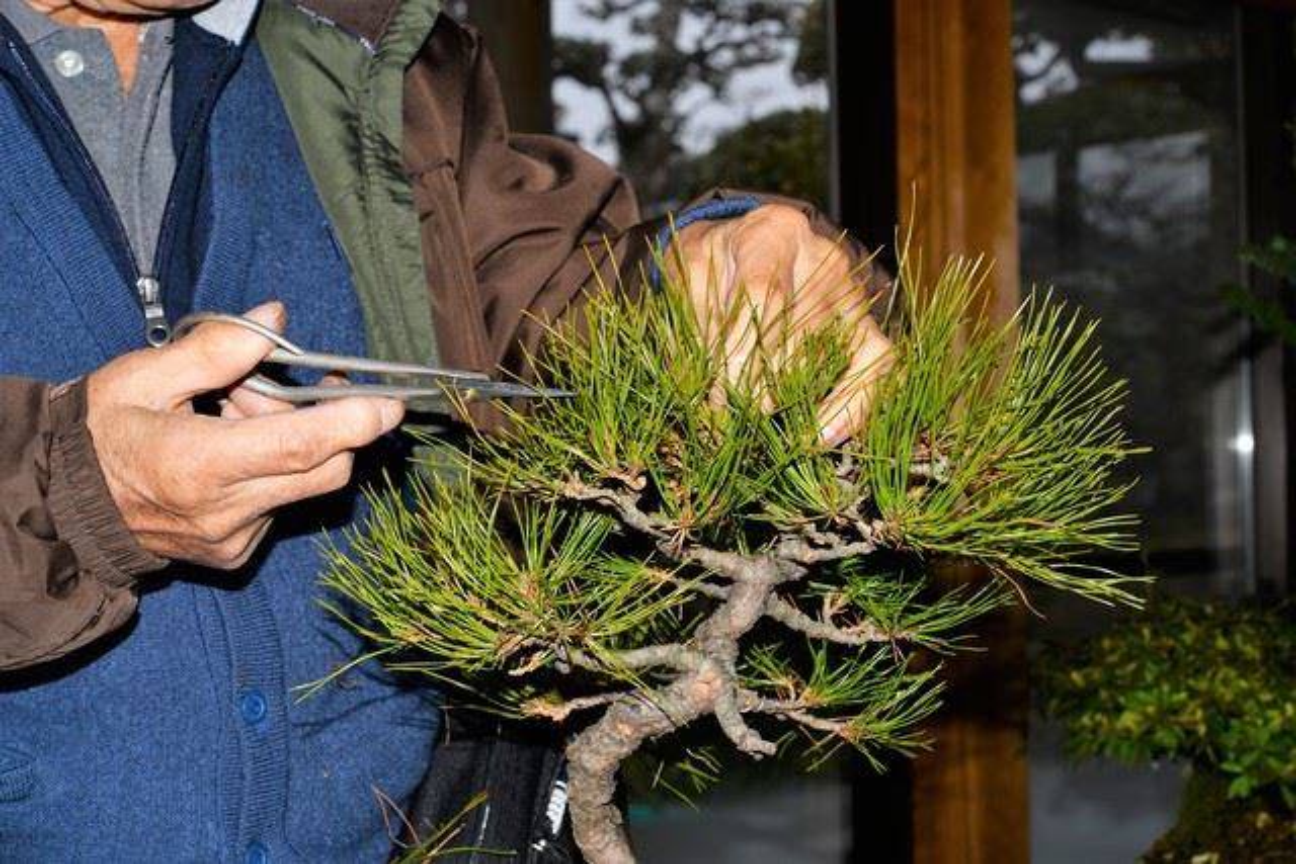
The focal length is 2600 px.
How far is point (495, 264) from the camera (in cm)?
157.2
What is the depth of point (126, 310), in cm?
144.2
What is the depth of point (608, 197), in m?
1.617
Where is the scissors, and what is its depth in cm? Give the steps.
Location: (365, 365)
Edge pixels: (175, 336), (572, 393)
Size in the image = √((572 - 175)² + (393 - 336)²) = 401 px
Physical size ≈ 18.5 cm
Distance from the camera = focal length · physical size / size in the image = 2600 · 18.5 / 401 = 120.0 cm
